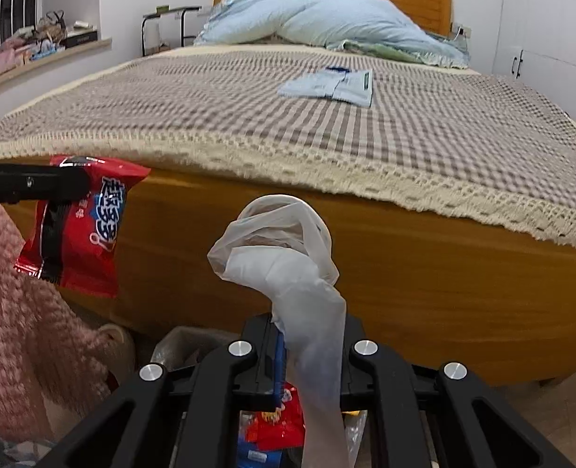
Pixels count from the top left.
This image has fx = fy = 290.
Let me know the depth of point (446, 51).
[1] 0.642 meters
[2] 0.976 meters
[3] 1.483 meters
2
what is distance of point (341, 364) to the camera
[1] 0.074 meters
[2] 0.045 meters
1
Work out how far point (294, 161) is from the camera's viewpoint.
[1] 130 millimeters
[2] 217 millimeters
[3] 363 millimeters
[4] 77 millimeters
2
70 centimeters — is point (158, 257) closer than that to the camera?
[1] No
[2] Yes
2
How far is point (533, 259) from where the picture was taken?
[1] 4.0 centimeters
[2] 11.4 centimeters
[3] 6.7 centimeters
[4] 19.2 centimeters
4
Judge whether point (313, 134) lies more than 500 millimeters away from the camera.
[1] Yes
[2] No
2
